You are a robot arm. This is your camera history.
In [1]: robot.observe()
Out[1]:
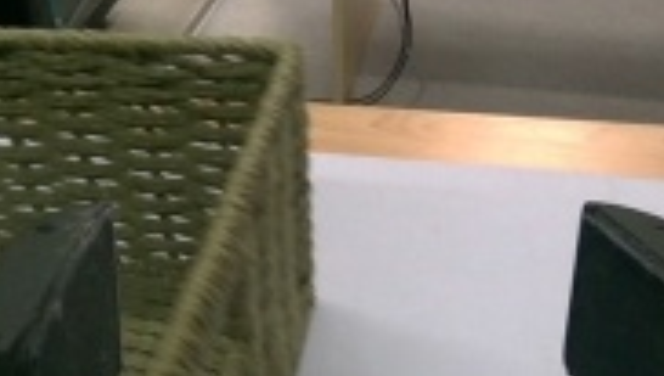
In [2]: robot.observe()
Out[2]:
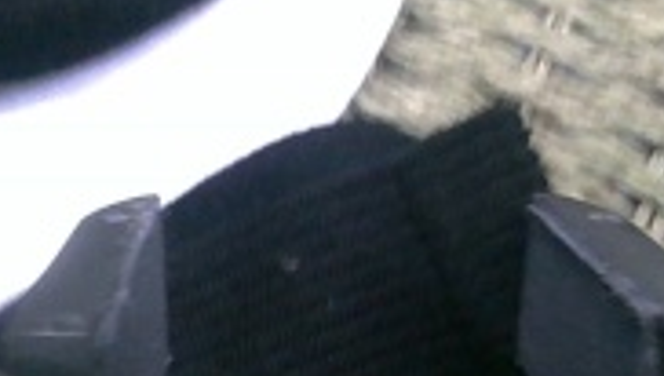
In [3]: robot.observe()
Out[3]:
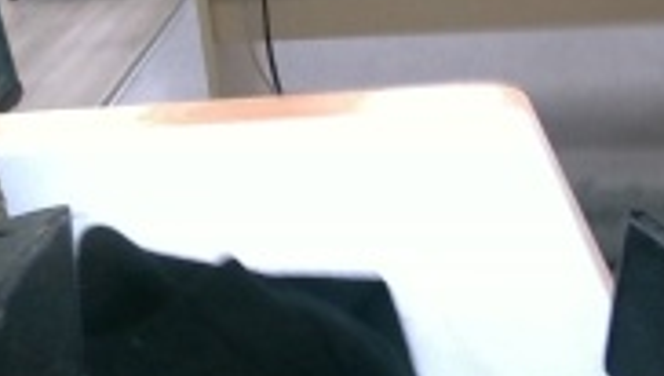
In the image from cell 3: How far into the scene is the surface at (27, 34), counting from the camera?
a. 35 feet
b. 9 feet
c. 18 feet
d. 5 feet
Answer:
b
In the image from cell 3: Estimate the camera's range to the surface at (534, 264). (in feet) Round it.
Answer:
1 foot.
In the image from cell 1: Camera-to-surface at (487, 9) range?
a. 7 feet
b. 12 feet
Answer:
a
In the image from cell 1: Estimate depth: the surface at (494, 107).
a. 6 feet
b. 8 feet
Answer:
a
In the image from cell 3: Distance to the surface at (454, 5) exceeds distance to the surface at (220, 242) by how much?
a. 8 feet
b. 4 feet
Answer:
b
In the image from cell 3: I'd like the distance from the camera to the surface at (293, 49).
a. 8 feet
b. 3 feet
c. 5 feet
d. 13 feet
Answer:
c
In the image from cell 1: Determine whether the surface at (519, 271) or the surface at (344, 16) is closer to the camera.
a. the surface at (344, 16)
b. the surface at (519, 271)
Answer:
b
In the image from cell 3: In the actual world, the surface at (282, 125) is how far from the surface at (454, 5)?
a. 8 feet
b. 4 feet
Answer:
b
